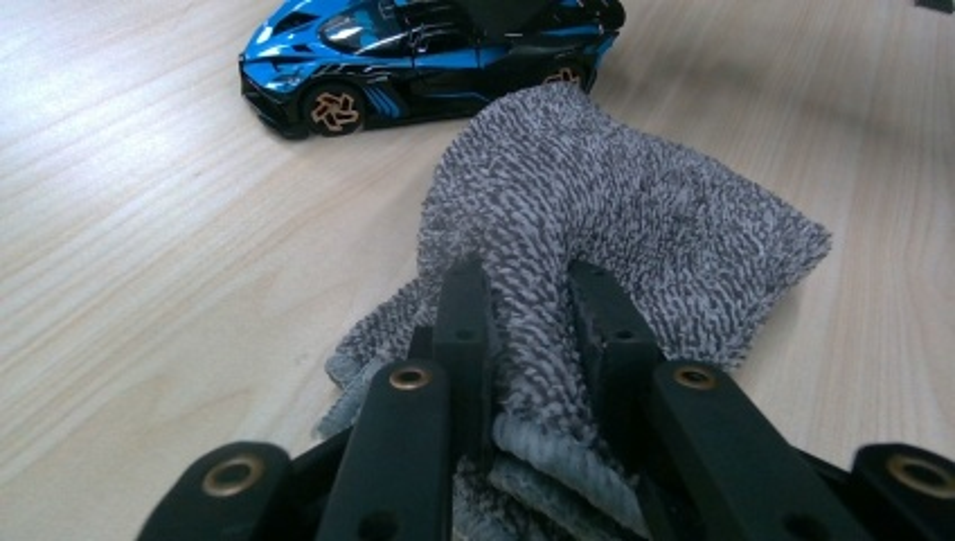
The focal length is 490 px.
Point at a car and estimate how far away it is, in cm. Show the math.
Position in the image: (417, 52)
Edges: (239, 69), (595, 69)
Apparent span = 595 - 239 = 356 px
Real span ≈ 13.8 cm
Depth = focal length · real span / apparent span = 490 · 13.8 / 356 = 19.0 cm
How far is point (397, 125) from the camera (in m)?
0.192
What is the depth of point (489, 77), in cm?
18.8
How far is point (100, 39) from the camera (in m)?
0.211
